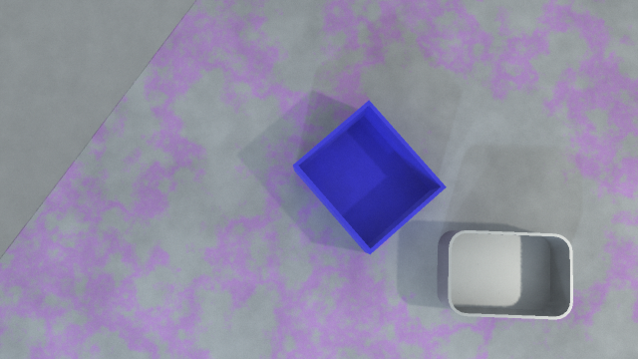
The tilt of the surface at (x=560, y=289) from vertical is 0°.
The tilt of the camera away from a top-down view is 5°.
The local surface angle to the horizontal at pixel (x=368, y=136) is 0°.
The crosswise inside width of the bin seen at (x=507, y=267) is 7.1 cm.
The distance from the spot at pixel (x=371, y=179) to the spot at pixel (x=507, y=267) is 15.7 cm.
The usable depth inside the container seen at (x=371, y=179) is 4.4 cm.
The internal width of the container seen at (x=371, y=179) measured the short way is 8.4 cm.
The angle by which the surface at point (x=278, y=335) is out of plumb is 90°.
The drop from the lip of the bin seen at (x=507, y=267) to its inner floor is 3.9 cm.
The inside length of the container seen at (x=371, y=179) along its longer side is 9.8 cm.
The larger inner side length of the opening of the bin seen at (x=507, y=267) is 10.7 cm.
